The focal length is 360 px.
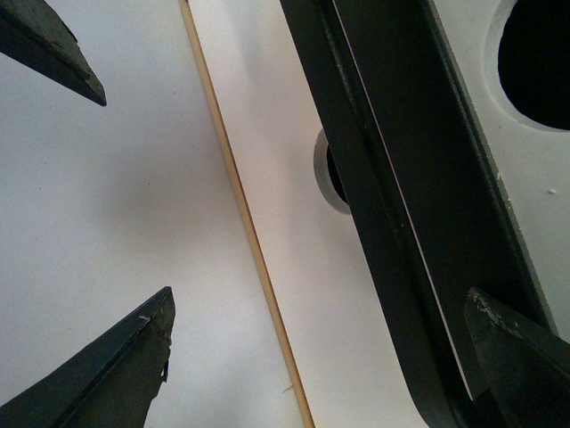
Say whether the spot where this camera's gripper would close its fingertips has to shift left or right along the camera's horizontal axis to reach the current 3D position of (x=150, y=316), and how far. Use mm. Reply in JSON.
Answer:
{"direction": "left", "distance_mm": 40}

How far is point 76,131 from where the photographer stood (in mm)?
210

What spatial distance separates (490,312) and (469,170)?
36mm

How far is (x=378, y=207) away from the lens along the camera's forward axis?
0.090 meters

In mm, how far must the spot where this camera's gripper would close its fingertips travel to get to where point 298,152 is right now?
89

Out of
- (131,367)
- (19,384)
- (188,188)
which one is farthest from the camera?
(188,188)

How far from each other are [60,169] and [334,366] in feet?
0.617

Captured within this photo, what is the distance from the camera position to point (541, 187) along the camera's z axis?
88mm

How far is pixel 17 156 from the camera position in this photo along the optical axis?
0.634ft

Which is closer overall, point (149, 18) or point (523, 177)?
point (523, 177)

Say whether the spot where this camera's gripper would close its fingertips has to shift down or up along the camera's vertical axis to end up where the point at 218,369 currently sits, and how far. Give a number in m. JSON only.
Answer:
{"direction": "down", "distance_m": 0.070}

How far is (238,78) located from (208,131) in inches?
2.14

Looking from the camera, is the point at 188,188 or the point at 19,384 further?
the point at 188,188

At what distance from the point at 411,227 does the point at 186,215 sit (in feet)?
0.551

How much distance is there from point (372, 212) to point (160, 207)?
0.543ft

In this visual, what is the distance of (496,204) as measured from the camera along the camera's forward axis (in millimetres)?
91

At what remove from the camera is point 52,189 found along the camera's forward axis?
0.198 m

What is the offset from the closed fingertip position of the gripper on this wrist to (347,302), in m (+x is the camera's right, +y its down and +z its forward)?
(0.021, 0.016, 0.063)

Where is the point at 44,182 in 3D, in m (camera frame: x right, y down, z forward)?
(-0.134, -0.020, 0.197)

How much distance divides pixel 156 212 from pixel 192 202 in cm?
2.4

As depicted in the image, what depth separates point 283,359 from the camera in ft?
0.780

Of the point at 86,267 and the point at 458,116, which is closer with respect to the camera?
the point at 458,116

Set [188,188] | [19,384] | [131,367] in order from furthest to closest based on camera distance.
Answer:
[188,188] → [19,384] → [131,367]

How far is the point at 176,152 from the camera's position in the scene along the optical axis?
23.7cm

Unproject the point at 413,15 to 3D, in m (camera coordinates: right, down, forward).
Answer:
(0.035, -0.055, 0.095)

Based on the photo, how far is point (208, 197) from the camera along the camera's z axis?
0.786ft

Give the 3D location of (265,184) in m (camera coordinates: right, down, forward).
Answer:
(-0.011, -0.020, 0.208)
